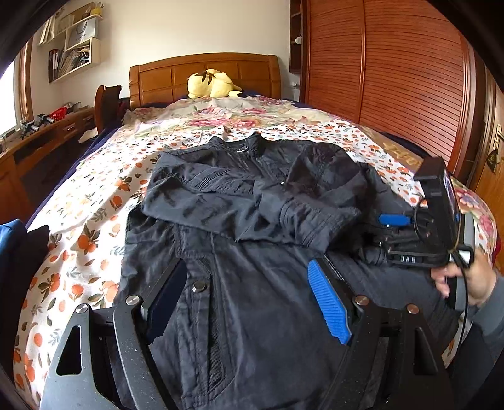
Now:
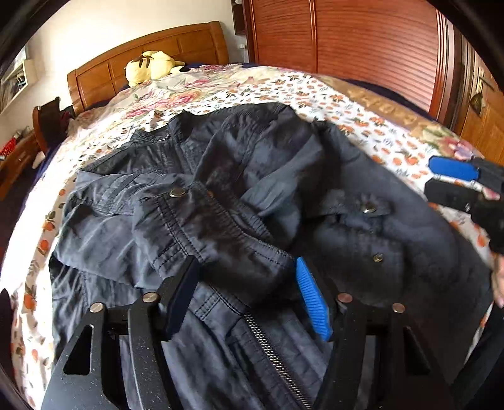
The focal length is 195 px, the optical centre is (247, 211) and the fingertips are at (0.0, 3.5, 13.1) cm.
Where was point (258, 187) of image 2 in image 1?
[331, 192]
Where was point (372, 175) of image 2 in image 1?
[395, 203]
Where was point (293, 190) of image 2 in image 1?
[353, 199]
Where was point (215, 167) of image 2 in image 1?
[301, 177]
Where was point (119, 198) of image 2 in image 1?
[216, 181]
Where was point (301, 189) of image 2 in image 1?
[357, 199]
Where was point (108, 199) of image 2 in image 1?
[202, 179]
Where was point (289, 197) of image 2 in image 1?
[351, 199]
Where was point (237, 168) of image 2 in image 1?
[313, 181]
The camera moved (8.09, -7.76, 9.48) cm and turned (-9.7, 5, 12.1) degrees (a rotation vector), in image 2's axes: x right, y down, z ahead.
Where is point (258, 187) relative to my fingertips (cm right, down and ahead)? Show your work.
Match in image 1: (331, 192)
Lens distortion: too large to triangulate
Estimated depth ≈ 19.1 cm
Right of the camera = (x - centre x) * depth / focal length = (258 - 247) * 19.1 / 195 = 1.1 cm
Down from the camera = (y - centre y) * depth / focal length = (187 - 211) * 19.1 / 195 = -2.4 cm
From the fingertips = (right, down, depth) - fingertips = (1.1, -2.4, 19.1) - (0.0, 3.5, 13.1) = (1.1, -5.9, 6.0) cm
Between the fingers? no
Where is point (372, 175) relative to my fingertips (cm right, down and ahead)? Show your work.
Match in image 1: (395, 203)
Lens distortion: too large to triangulate
Estimated depth ≈ 21.1 cm
Right of the camera ≈ 16.2 cm
Down from the camera ≈ -4.7 cm
From the fingertips = (right, down, depth) - fingertips = (16.2, -4.7, 21.1) - (0.0, 3.5, 13.1) = (16.2, -8.2, 8.0) cm
Between the fingers? no
